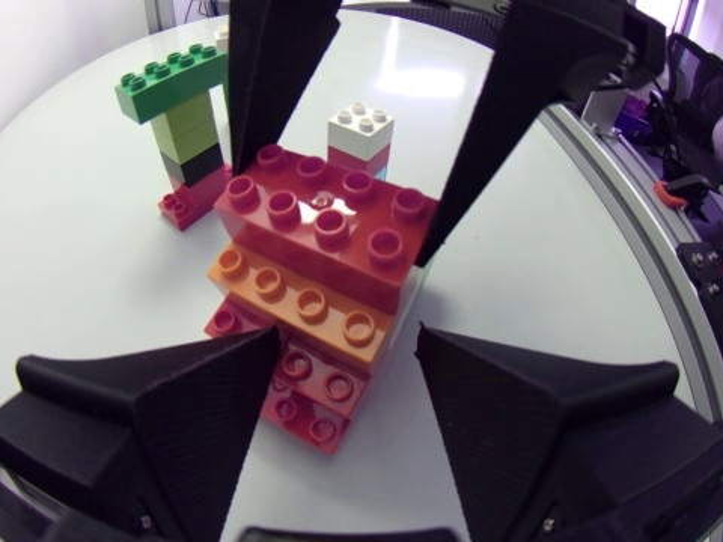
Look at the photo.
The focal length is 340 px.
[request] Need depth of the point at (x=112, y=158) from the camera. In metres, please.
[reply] approx. 0.254 metres
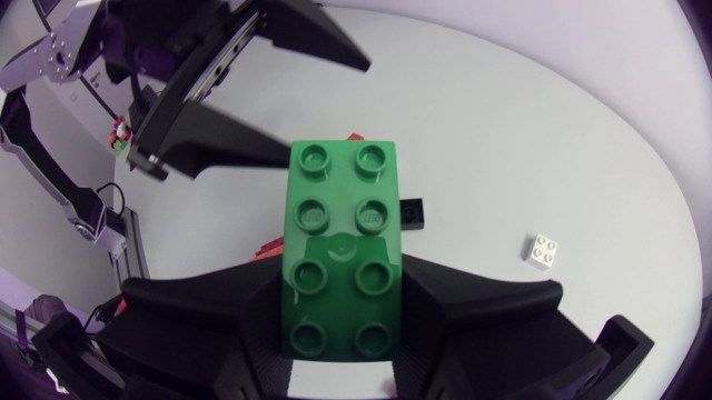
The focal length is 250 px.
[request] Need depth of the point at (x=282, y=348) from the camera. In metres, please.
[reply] approx. 0.067 metres
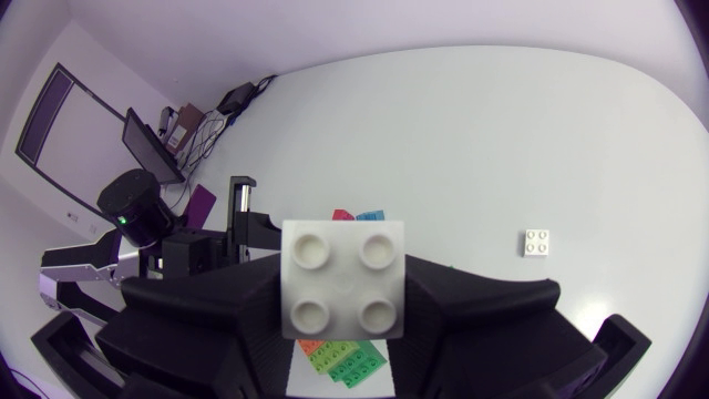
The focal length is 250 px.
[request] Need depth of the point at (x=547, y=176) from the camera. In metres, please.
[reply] approx. 0.262 metres
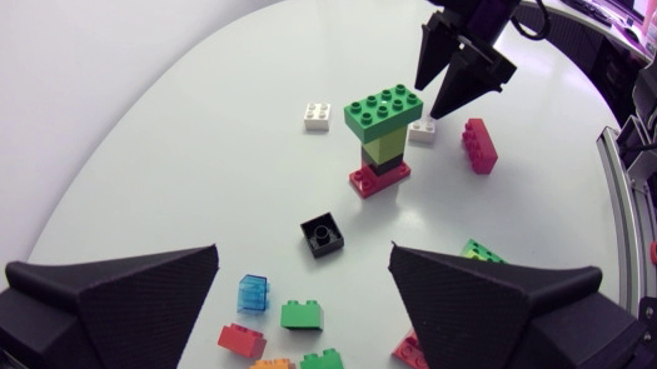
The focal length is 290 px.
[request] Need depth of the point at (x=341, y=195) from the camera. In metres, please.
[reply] approx. 0.306 metres
